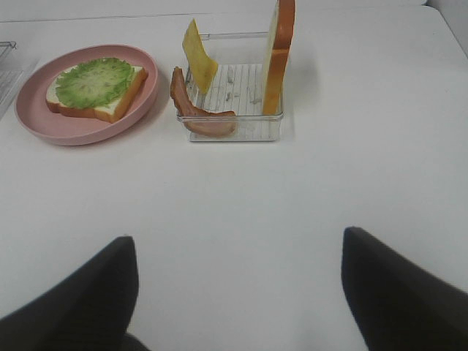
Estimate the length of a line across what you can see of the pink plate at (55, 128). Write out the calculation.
Real size ≈ 19.7 cm
Edges: (18, 118), (157, 72)
Apparent size = √((157 - 18)² + (118 - 72)²) = 146 px
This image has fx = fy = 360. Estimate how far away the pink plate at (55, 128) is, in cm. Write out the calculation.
Depth = focal length × real size / apparent size = 360 × 19.7 / 146 = 48.6 cm
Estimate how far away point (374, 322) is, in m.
0.097
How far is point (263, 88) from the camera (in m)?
0.476
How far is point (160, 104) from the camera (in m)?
0.532
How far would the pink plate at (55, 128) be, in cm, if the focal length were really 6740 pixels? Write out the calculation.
Depth = focal length × real size / apparent size = 6740 × 19.7 / 146 = 909.4 cm
